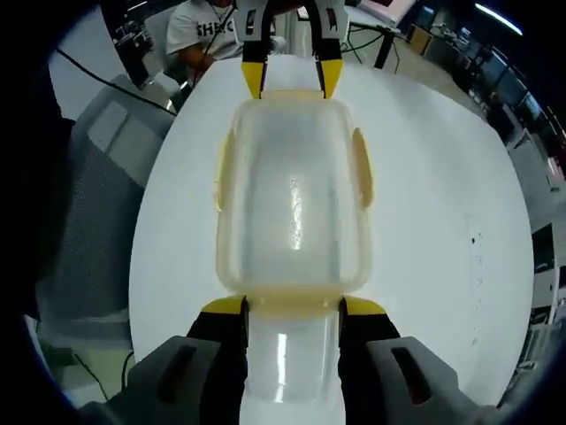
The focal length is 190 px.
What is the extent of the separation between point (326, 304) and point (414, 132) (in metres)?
0.370

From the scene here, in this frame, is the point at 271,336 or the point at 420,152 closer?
the point at 271,336

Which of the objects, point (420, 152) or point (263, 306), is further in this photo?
point (420, 152)

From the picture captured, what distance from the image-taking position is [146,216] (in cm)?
22.7

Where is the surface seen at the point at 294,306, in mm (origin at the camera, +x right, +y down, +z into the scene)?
(3, 59, 111)

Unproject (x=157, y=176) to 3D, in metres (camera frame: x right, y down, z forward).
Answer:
(-0.217, -0.065, 0.248)

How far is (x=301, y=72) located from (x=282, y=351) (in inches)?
20.40

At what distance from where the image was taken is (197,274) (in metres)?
0.205

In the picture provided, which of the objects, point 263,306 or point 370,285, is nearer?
point 263,306

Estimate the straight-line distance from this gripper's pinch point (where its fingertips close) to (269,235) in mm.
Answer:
74

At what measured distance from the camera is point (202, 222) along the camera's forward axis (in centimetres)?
22.6

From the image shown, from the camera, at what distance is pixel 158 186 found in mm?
242

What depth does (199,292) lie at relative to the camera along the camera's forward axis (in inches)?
7.80

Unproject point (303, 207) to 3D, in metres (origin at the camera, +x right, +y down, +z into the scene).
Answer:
(0.014, -0.008, 0.190)

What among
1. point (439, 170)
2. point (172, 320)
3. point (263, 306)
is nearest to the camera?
point (263, 306)

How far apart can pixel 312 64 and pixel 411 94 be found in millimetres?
277

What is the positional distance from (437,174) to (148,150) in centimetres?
57.0

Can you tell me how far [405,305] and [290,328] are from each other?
0.154 metres

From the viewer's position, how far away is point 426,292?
0.199 m

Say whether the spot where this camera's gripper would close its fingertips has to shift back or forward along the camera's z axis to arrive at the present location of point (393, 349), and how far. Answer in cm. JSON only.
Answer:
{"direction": "back", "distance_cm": 7.8}

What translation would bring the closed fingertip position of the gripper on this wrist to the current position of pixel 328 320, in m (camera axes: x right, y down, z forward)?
(0.034, 0.067, 0.064)

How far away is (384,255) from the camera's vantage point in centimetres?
21.6

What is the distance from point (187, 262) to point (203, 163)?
0.146 meters

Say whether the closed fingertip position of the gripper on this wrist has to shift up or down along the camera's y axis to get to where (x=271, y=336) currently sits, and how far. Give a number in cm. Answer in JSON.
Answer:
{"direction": "down", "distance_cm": 8.3}

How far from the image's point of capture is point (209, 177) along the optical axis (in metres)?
0.247

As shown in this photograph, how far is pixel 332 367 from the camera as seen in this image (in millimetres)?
171

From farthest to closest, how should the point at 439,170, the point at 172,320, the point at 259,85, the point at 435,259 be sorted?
the point at 439,170, the point at 435,259, the point at 172,320, the point at 259,85
